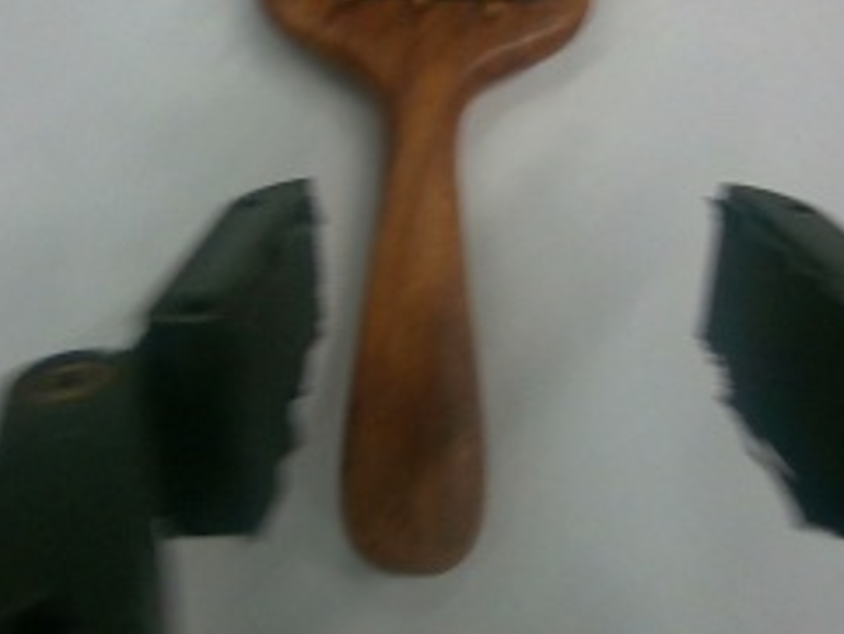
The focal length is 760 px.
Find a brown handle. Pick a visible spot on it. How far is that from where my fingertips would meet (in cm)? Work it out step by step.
Where the fingertips would meet: pixel (509, 264), depth ≈ 11.4 cm
Brown handle: pixel (414, 450), depth ≈ 15.4 cm
Forward = object depth - fingertip depth = 15.4 - 11.4 = 4.0 cm
Right of the fingertips ≈ -1.6 cm
Down from the fingertips ≈ 4.0 cm
Straight-line distance = √(forward² + right² + down²) = √(4.0² + (-1.6)² + 4.0²) = 5.9 cm
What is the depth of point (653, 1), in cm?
20.3
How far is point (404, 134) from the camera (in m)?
0.172
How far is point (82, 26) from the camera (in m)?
0.191
